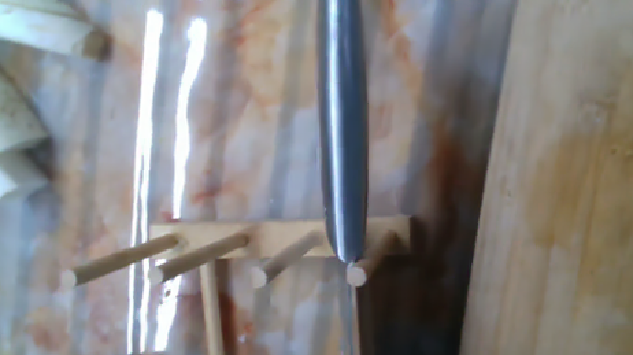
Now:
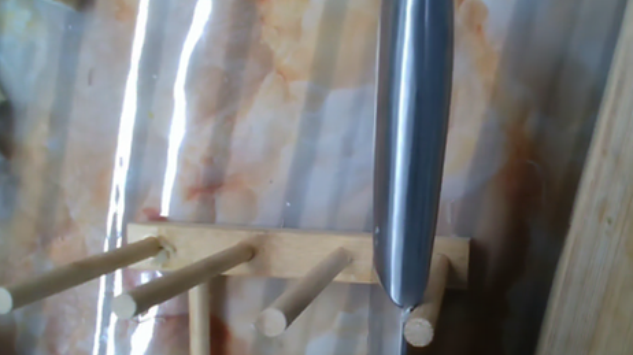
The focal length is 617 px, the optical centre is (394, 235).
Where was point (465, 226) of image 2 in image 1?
[407, 207]
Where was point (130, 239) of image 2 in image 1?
[152, 236]
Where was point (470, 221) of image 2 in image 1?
[411, 202]
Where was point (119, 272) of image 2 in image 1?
[147, 260]
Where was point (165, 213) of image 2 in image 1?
[177, 215]
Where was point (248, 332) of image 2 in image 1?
[249, 303]
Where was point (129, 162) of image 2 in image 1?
[147, 177]
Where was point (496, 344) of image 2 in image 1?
[439, 296]
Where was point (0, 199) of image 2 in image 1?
[48, 214]
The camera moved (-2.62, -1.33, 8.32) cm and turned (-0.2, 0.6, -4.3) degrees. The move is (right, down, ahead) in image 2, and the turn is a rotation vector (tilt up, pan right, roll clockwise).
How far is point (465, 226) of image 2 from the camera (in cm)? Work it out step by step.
Same point in image 1: (407, 207)
Lens distortion: small
With the camera's turn undone = (407, 207) rotated by (0.2, -0.6, 4.3) degrees = (403, 206)
Disparity in x = 403 - 465 = -62 px
Pixels from centre = 403 - 394 = 9 px
Depth = (focal length * move right - pixels from centre * move ahead) / disparity = (617 * (-2.62) - 9 * 8.32) / (-62) = (-1616.54 - 74.88) / (-62) = -1691.42 / (-62) = 27.3 cm
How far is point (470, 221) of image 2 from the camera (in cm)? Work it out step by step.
Same point in image 1: (411, 202)
Lens distortion: small
With the camera's turn undone = (411, 202) rotated by (0.2, -0.6, 4.3) degrees = (407, 201)
Disparity in x = 407 - 470 = -63 px
Pixels from centre = 407 - 394 = 13 px
Depth = (focal length * move right - pixels from centre * move ahead) / disparity = (617 * (-2.62) - 13 * 8.32) / (-63) = (-1616.54 - 108.16) / (-63) = -1724.7 / (-63) = 27.4 cm
